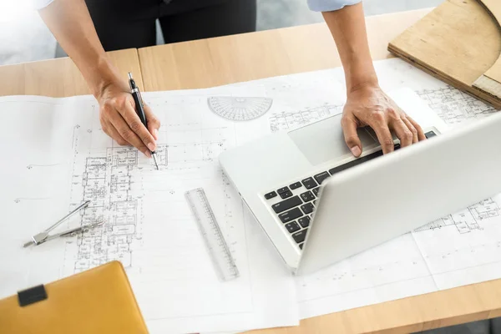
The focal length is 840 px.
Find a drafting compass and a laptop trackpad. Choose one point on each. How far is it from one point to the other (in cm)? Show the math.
Drafting compass: pixel (65, 233), depth ≈ 109.3 cm
Laptop trackpad: pixel (326, 140), depth ≈ 117.8 cm
Gap across the image ≈ 36.9 cm
Depth gap = 117.8 - 109.3 = 8.5 cm
Straight-line distance = √(gap across the image² + depth gap²) = √(36.9² + 8.5²) = 37.9 cm
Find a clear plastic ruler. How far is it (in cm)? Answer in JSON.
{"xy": [212, 235], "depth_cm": 109.5}
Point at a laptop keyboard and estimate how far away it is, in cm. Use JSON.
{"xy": [306, 198], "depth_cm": 109.4}
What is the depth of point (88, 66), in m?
1.23
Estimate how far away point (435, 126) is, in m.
1.21
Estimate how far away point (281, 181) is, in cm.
112.5
